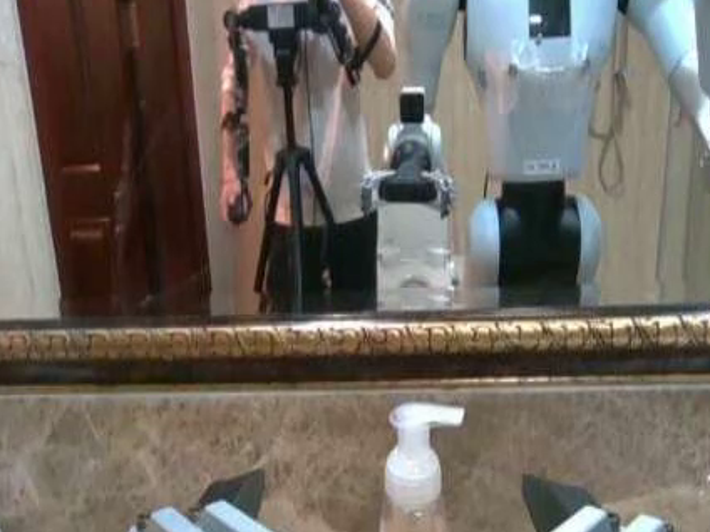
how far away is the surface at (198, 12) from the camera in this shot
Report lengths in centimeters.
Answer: Close to 182 centimeters.
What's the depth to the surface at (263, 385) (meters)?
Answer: Estimated at 0.50 meters.
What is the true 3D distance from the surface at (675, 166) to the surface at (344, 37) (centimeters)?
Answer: Just about 183 centimeters.
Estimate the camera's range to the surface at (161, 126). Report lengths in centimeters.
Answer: Approximately 177 centimeters.
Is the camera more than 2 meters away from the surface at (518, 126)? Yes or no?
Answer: no
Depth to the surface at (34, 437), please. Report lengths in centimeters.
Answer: Roughly 53 centimeters.
